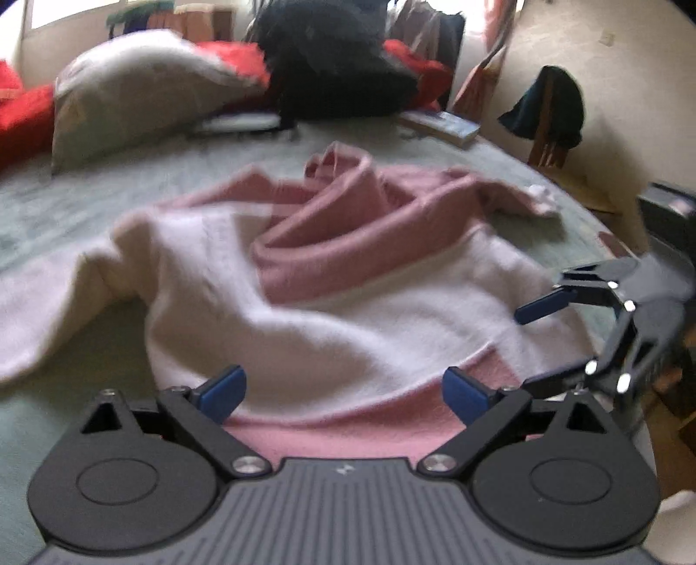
From the camera, the book @ (448,124) is more distant than the green bedspread @ (108,208) by 19 inches.
The distance between the lens and the black bag @ (339,69) is 21 inches.
The distance from the point at (397,217) to the black bag @ (339,69) is 17 inches.
From where the picture was taken, the dark garment @ (548,108) is about 40 inches away.
The range from the camera to the point at (462,209) is 13 inches.
The camera's distance to the grey pillow @ (144,91) comes out to 17 inches.
Judging by eye, the point at (463,220) is 13 inches from the camera.
